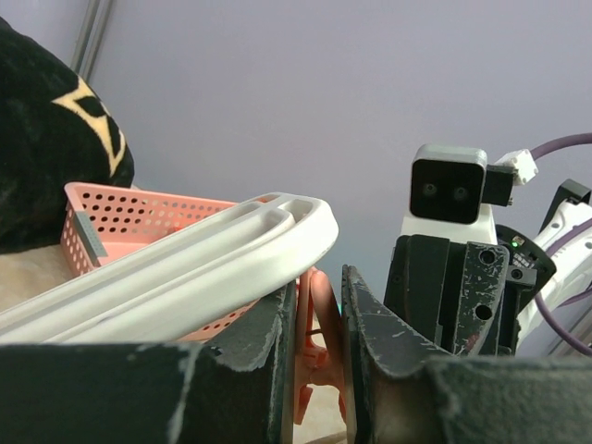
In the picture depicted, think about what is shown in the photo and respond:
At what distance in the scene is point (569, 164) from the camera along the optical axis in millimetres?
600

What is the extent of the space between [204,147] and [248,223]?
67.1 centimetres

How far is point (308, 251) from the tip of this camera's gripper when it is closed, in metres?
0.032

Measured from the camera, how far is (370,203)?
0.710 m

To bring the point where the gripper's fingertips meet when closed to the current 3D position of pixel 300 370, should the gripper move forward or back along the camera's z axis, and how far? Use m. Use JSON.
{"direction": "back", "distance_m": 0.022}

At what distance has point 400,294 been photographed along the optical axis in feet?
0.687

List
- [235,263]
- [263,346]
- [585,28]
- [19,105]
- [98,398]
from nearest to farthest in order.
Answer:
1. [98,398]
2. [263,346]
3. [235,263]
4. [19,105]
5. [585,28]

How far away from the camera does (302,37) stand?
2.217 ft

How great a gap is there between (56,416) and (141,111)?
84.7 cm

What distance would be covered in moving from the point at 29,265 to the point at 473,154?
470 mm

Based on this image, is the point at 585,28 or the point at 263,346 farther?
the point at 585,28

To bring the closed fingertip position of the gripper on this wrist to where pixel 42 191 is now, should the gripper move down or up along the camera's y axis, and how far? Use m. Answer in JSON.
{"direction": "up", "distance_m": 0.053}

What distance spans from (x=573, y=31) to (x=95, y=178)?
0.693 metres

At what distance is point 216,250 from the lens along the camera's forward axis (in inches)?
5.47

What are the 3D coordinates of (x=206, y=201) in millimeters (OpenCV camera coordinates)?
(-133, -31, 612)

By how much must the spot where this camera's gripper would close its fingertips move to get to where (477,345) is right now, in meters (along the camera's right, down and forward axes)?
(0.073, 0.036, 0.026)

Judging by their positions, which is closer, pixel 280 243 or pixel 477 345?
pixel 280 243

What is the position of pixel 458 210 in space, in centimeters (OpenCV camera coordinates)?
(9.7, -0.7, 23.3)

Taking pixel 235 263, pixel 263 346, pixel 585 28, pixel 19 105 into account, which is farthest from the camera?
pixel 585 28

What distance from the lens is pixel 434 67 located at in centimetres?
62.6

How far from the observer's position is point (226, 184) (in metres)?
0.783

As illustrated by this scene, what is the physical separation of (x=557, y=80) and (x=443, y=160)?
1.662ft

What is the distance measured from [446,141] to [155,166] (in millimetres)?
556

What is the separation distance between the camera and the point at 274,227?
0.412ft

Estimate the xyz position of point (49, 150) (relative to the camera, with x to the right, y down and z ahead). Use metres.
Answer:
(-0.263, -0.077, 0.440)

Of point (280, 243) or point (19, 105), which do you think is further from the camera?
point (19, 105)

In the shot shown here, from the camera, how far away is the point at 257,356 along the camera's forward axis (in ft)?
0.227
